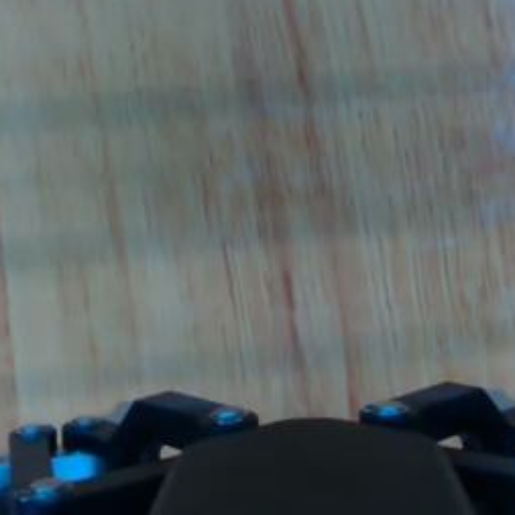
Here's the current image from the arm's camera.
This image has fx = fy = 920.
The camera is 27.6 centimetres above the tabletop.
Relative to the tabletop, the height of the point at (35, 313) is 0.0 centimetres.
